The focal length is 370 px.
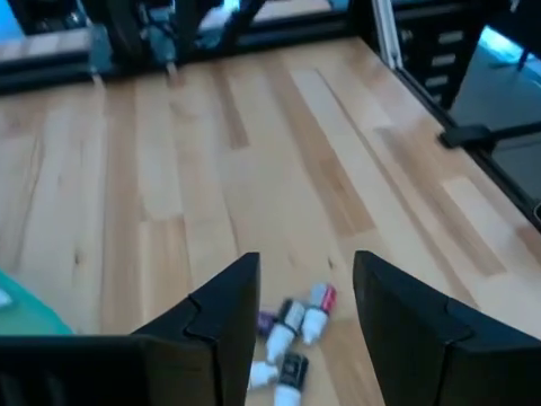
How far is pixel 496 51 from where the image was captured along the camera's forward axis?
2.161 metres

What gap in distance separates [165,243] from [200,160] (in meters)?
0.114

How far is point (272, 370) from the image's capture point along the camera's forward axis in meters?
0.255

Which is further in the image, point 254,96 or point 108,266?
point 254,96

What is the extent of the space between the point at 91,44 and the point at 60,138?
19.8 centimetres

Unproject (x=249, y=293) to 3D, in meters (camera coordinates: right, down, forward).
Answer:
(-0.005, 0.021, 0.084)

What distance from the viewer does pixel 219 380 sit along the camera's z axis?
6.1cm

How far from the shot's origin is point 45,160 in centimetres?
43.3

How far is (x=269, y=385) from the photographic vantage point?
25.9 centimetres

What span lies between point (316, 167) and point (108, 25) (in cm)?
35.4

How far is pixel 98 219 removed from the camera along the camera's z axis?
0.370 metres

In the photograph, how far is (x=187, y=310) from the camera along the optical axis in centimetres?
6.9

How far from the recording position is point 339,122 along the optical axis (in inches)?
17.89

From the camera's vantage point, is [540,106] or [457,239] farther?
[540,106]

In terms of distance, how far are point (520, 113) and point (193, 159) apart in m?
1.935

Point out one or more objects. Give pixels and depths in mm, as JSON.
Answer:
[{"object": "bottles", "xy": [281, 338], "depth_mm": 265}]

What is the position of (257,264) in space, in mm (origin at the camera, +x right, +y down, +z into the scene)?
(-3, 16, 97)
